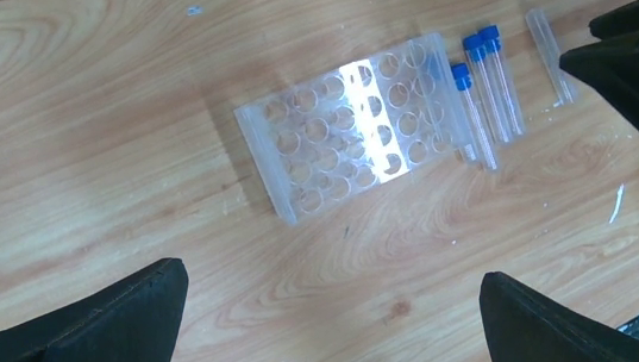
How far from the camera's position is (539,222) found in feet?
1.318

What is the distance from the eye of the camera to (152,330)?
0.124 metres

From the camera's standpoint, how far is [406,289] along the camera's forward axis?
14.81 inches

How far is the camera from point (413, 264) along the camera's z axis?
0.375 m

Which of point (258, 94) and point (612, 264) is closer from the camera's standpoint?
point (258, 94)

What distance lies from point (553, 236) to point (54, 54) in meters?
0.375

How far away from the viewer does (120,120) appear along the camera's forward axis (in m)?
0.309

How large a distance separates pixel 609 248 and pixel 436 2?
0.834 ft

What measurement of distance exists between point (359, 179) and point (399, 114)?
0.052 meters

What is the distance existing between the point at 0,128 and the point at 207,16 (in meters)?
0.134

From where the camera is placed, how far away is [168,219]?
324 millimetres

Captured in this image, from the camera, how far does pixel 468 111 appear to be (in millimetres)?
368

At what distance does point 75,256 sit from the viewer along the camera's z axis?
31.1cm

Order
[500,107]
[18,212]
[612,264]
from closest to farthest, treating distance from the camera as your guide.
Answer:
[18,212]
[500,107]
[612,264]

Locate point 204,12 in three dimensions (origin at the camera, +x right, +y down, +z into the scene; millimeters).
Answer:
(-69, -101, 315)

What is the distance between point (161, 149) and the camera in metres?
0.318

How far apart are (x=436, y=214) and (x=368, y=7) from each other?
15.2 cm

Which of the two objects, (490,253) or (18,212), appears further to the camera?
(490,253)

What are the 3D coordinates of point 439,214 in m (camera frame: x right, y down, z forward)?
(0.089, 0.025, 0.376)

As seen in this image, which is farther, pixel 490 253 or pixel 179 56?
pixel 490 253

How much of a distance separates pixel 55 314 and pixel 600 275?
0.441 metres

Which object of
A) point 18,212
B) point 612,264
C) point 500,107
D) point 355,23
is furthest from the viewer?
point 612,264

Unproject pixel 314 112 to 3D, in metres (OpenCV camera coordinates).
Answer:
(-0.003, -0.044, 0.338)
